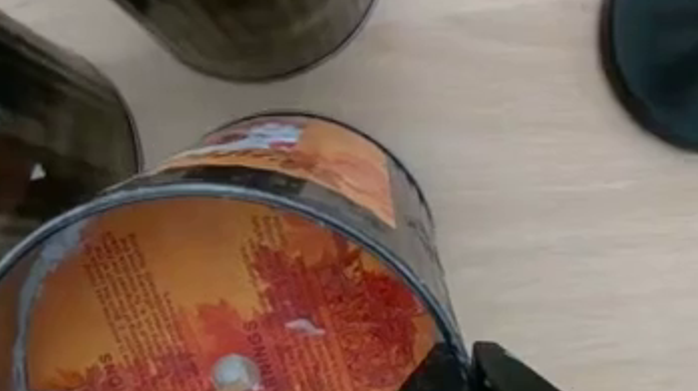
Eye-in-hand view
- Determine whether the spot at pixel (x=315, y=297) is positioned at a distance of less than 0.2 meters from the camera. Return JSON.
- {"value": true}
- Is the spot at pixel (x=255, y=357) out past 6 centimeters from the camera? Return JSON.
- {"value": true}
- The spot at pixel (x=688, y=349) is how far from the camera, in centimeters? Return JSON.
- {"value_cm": 17.9}
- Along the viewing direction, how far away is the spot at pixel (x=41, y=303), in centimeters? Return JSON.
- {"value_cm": 11.3}
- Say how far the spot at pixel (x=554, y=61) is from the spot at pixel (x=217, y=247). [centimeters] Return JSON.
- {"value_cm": 12.1}
